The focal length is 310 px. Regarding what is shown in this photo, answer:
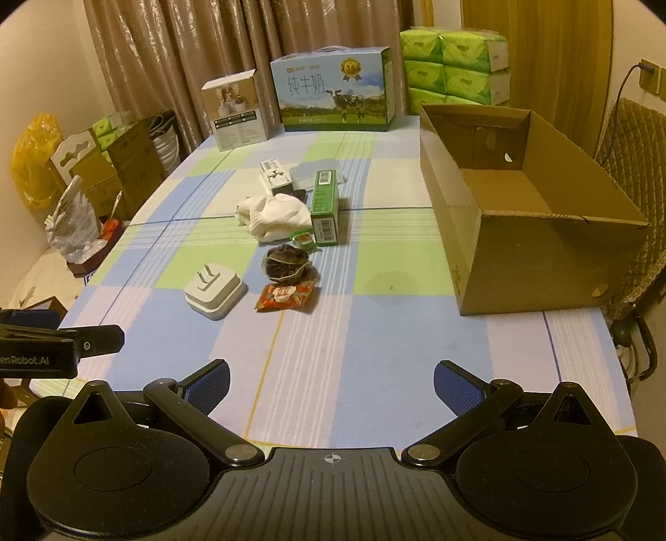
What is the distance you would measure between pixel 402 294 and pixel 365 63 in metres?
0.534

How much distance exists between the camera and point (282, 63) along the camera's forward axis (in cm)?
59.2

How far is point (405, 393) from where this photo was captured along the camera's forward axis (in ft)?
0.867

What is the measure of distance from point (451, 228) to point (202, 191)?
502 millimetres

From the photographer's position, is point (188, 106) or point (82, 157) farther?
point (188, 106)

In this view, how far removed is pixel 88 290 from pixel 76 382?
20.0cm

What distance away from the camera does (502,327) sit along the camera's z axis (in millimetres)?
292

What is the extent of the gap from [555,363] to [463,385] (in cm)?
24.0

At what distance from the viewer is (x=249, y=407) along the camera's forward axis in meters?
0.274

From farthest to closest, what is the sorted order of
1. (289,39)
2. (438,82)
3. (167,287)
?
(289,39), (438,82), (167,287)

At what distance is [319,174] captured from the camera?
0.443 metres

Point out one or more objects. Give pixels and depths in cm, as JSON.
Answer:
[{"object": "open brown cardboard box", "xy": [537, 233], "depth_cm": 22.2}]

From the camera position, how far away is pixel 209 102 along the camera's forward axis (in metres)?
0.618

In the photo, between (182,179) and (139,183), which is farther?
(139,183)

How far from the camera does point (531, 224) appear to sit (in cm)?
21.6

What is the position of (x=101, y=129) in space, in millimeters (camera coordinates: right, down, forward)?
(-1155, -795, 1084)

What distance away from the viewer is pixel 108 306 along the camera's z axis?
1.301 ft

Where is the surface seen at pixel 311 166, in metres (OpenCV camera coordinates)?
(-0.041, -0.242, 0.586)
